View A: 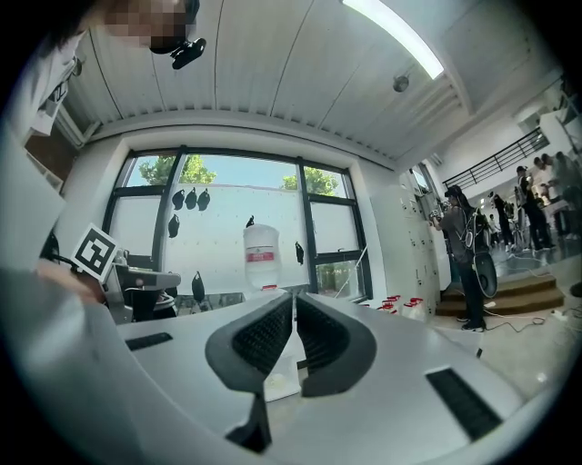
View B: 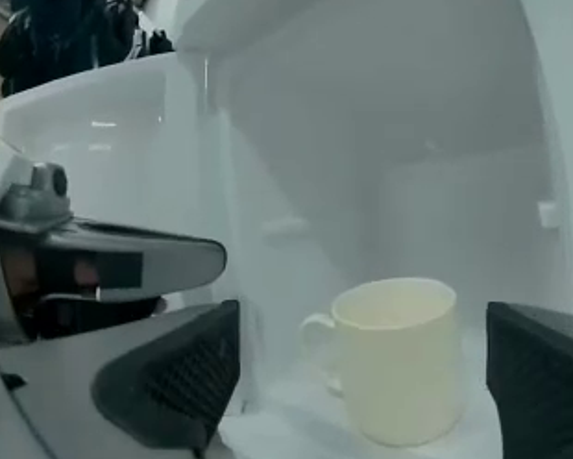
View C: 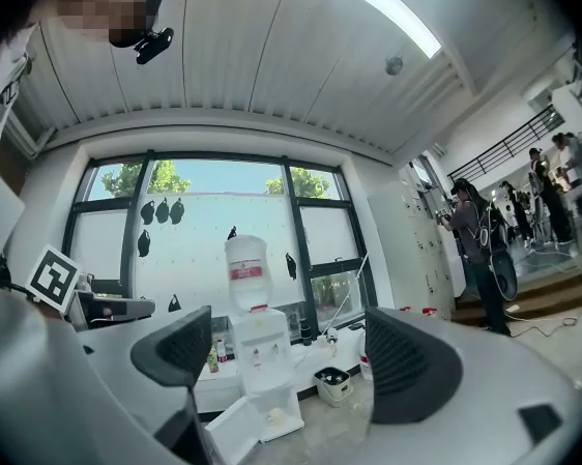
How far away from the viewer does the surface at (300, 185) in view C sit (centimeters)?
~208 centimeters
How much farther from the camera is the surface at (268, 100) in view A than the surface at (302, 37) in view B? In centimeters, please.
119 centimeters
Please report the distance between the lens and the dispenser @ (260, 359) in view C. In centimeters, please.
~71 centimeters
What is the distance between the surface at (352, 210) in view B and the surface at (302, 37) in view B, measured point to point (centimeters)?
~20 centimeters
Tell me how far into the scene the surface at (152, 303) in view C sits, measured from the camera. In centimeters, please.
~19 centimeters
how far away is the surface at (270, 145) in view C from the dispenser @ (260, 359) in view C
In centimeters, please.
~213 centimeters
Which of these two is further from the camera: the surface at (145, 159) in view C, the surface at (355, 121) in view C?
the surface at (355, 121) in view C
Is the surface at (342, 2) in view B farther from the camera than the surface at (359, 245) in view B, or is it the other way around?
the surface at (359, 245) in view B
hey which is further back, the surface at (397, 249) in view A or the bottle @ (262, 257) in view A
the surface at (397, 249) in view A
